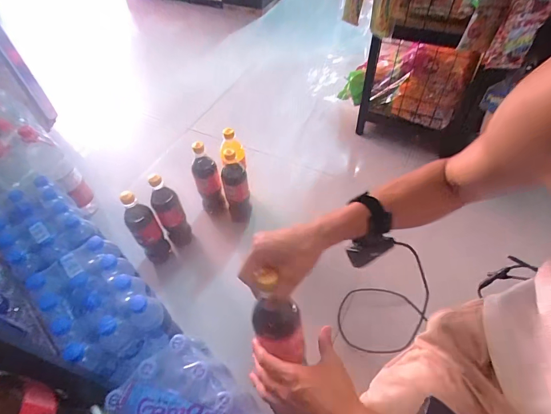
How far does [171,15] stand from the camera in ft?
7.807

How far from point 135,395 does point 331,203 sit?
96.8cm

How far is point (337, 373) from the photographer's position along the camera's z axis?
1.377ft

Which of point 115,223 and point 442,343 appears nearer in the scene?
point 442,343

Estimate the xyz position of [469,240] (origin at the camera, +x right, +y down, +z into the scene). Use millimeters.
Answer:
(395, 68, 696)

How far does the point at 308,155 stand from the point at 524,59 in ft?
2.165

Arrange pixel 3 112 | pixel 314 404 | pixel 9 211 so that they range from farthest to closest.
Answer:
pixel 3 112
pixel 9 211
pixel 314 404

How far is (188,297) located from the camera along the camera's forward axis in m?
0.934

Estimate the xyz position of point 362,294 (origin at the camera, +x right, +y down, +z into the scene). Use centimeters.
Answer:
(21.4, 21.7, 83.7)

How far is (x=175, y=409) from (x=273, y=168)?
0.850m

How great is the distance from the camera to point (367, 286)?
0.842 m

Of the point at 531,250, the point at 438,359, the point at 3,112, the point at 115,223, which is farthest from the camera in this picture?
the point at 115,223

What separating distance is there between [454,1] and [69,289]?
41.94 inches

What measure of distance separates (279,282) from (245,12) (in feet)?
6.197

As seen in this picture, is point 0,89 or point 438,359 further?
point 0,89

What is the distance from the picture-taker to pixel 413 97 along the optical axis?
1020 millimetres

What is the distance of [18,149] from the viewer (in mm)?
847

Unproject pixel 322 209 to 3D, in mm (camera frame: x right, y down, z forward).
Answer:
(189, 10, 1355)

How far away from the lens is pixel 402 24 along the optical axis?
34.96 inches

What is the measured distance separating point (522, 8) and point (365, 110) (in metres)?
0.492

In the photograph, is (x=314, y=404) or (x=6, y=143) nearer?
(x=314, y=404)

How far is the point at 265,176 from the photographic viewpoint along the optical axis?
1.242 metres

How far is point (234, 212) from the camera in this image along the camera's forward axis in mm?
973
